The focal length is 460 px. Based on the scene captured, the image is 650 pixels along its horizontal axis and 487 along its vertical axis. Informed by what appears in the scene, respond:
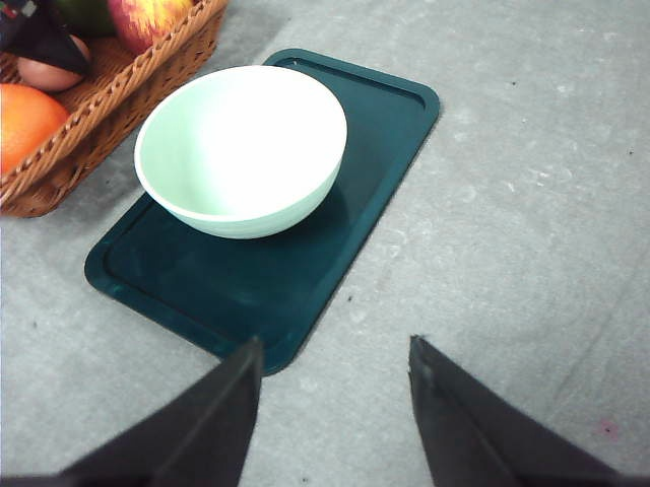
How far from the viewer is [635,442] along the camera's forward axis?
24.2cm

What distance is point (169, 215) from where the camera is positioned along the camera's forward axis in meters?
0.335

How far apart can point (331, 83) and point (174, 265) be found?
205 millimetres

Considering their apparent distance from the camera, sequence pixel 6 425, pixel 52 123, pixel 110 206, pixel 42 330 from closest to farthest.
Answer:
pixel 6 425
pixel 42 330
pixel 52 123
pixel 110 206

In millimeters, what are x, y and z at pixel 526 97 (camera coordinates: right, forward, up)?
(158, 379, 119)

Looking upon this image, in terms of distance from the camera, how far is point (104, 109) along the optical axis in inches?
12.38

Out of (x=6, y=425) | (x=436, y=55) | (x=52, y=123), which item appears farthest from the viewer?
(x=436, y=55)

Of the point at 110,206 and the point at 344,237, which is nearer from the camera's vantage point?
the point at 344,237

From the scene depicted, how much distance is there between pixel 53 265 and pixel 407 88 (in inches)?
11.82

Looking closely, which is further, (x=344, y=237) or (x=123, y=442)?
(x=344, y=237)

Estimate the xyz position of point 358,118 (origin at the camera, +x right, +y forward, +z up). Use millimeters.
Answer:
(20, 374, 101)

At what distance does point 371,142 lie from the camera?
36.0 cm

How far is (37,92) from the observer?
322 millimetres

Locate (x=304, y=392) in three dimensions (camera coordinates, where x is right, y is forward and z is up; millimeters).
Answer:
(-17, 266, -87)

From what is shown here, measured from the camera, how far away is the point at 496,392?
0.854 ft

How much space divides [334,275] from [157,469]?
23.1cm

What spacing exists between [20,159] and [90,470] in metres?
0.299

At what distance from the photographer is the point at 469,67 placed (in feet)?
1.321

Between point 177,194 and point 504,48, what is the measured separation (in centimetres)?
31.3

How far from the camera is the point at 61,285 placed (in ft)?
1.024

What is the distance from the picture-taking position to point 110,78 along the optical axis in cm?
40.5

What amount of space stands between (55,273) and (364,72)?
0.286 metres

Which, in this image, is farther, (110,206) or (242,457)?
(110,206)
